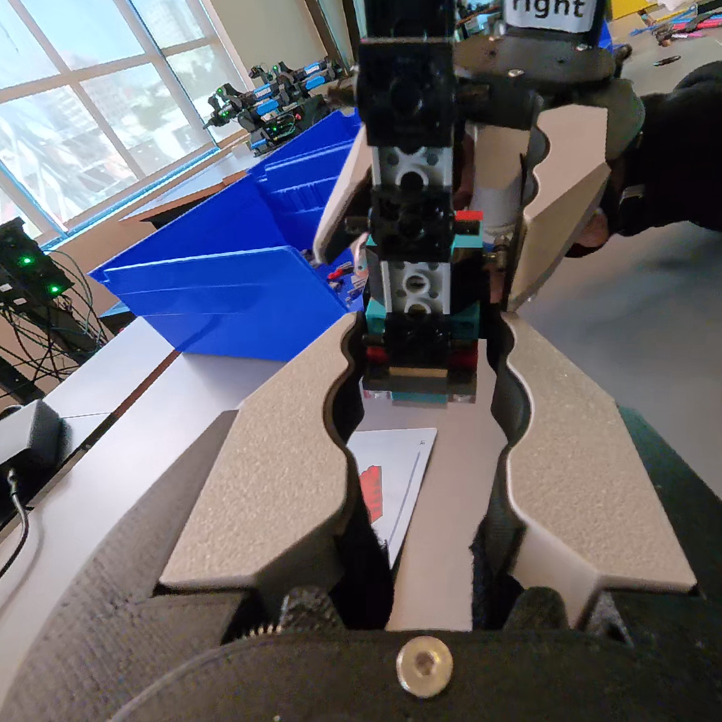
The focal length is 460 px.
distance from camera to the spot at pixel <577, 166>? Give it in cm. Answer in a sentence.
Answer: From the viewpoint of this photo, the spot at pixel <577, 166> is 13.8 cm away.
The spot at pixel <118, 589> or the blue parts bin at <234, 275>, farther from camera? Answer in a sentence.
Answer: When the spot at pixel <118, 589> and the blue parts bin at <234, 275> are compared by camera distance, the farther is the blue parts bin at <234, 275>.
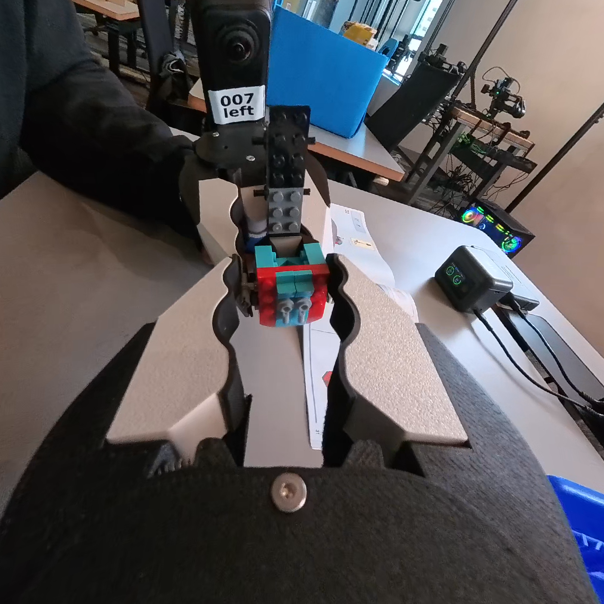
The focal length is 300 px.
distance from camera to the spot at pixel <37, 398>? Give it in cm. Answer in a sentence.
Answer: From the viewpoint of this photo, the spot at pixel <37, 398> is 16.7 cm away.
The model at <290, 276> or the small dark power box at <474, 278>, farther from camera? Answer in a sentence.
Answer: When the model at <290, 276> and the small dark power box at <474, 278> are compared by camera distance, the farther is the small dark power box.
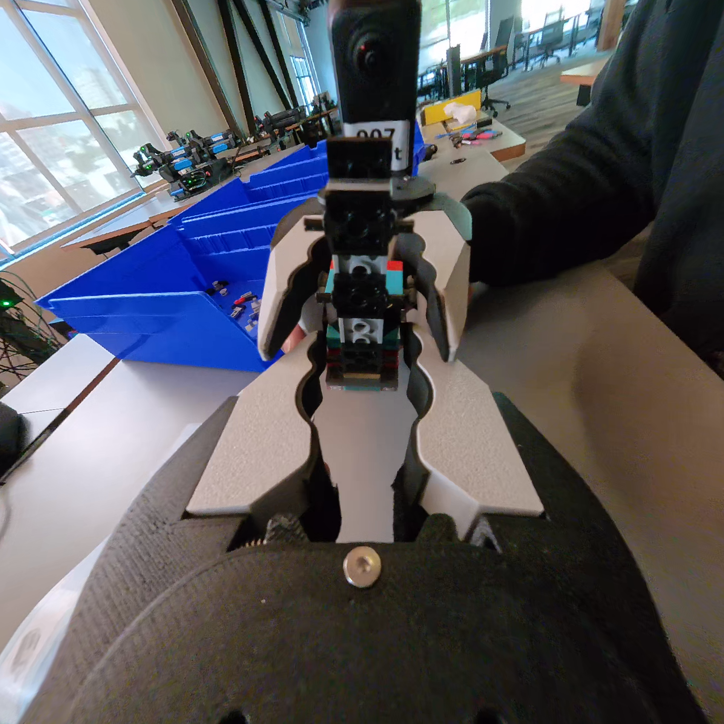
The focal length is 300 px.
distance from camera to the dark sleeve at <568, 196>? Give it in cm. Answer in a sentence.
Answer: From the viewpoint of this photo, the dark sleeve at <568, 196> is 25.9 cm away.
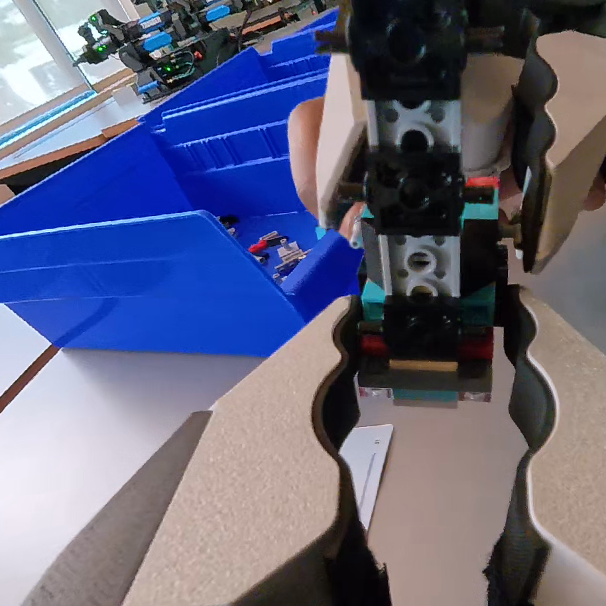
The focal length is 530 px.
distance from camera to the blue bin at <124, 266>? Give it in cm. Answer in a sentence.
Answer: From the viewpoint of this photo, the blue bin at <124, 266> is 33.2 cm away.
